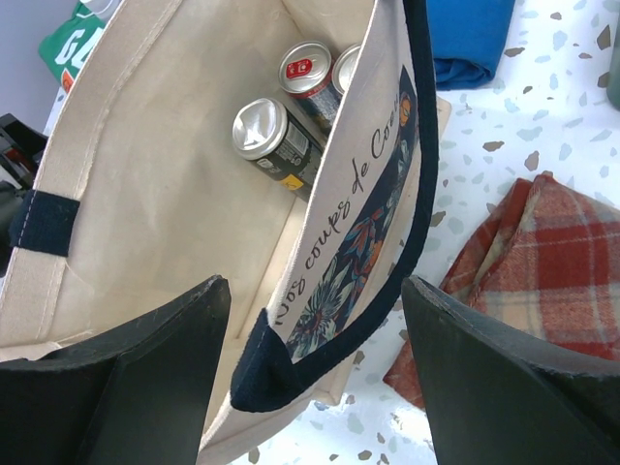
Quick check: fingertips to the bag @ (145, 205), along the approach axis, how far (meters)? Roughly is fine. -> Around 0.13 meters.
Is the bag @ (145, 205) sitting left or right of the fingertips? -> Left.
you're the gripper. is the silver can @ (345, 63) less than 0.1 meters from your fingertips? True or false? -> False.
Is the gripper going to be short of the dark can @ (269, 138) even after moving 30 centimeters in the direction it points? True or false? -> False.
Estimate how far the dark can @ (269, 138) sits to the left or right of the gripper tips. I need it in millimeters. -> 37 millimeters left.
